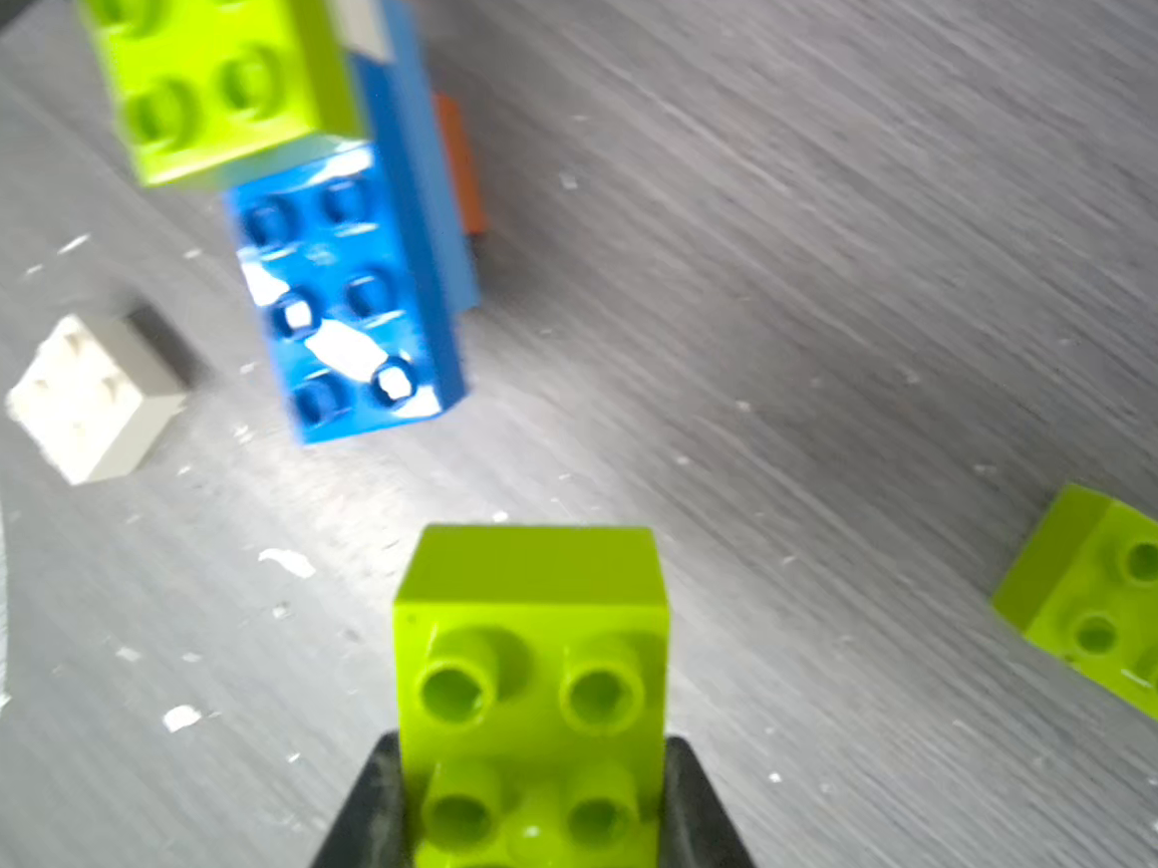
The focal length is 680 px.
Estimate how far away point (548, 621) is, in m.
0.07
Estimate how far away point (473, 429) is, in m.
0.18
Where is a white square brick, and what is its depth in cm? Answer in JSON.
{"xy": [99, 394], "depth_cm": 18.3}
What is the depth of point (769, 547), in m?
0.16
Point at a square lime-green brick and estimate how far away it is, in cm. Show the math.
Pixel: (534, 612)
Endpoints: (401, 754), (663, 754)
Size in the image = 663 - 401 = 262 px
Physical size: about 2.9 cm
Depth = focal length * physical size / size in the image = 680 * 2.9 / 262 = 7.5 cm
